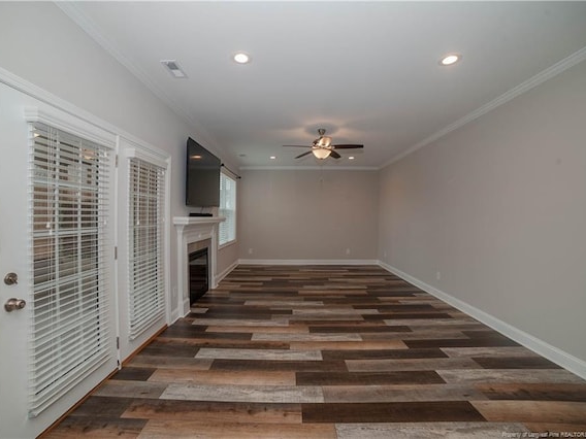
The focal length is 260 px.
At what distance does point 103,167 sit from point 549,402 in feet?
12.8

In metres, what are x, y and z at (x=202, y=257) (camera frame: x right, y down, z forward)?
(-1.56, 0.65, 4.40)

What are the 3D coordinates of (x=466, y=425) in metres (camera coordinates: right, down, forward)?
(1.16, 1.39, 1.80)

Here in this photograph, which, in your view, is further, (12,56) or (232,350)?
(232,350)

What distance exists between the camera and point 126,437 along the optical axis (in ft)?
5.24

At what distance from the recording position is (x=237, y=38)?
200 centimetres

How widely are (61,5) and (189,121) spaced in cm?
199

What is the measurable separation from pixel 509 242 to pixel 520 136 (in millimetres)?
1192

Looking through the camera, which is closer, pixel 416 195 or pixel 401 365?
pixel 401 365

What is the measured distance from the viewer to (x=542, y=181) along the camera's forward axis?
8.91ft

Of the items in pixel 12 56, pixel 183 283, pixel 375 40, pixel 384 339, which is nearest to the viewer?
pixel 12 56

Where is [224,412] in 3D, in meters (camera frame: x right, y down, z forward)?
(-0.49, 1.38, 1.83)

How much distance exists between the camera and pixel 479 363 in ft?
8.34

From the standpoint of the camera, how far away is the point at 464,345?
9.43 feet

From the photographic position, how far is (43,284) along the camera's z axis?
1515 millimetres

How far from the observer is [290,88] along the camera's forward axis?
278cm

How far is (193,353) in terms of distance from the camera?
2.57 metres

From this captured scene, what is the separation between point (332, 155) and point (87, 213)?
11.4ft

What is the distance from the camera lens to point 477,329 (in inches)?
129

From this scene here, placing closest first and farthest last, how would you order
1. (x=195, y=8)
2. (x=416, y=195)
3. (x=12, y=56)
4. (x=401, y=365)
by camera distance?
1. (x=12, y=56)
2. (x=195, y=8)
3. (x=401, y=365)
4. (x=416, y=195)

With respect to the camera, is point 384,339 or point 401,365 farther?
point 384,339

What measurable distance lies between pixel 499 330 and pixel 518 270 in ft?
2.58

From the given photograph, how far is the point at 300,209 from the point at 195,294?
13.3ft
